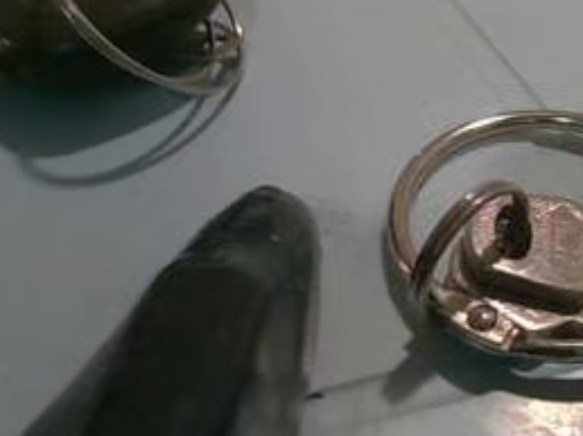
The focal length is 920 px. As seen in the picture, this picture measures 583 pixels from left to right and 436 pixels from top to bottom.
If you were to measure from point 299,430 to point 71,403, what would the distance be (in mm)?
32

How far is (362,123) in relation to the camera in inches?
5.08

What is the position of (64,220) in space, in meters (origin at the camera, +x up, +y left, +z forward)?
(0.000, 0.028, 0.119)

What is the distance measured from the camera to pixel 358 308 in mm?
108

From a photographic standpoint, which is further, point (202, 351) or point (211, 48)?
point (211, 48)

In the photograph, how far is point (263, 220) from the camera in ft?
0.31

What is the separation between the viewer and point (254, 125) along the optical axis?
129 mm

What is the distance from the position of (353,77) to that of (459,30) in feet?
0.07

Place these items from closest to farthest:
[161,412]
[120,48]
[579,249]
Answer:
[161,412], [579,249], [120,48]

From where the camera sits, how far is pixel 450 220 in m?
0.11

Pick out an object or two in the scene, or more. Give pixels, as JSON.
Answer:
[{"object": "key ring", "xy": [455, 138]}]

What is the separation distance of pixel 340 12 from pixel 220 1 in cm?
2.3

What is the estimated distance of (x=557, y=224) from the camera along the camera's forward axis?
10.5 cm

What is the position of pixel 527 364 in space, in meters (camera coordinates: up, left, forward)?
(-0.017, -0.027, 0.102)

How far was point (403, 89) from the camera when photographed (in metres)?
0.13

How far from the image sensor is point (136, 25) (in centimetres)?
12.3

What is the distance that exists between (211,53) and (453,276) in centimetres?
5.2

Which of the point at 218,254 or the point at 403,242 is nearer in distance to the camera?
the point at 218,254
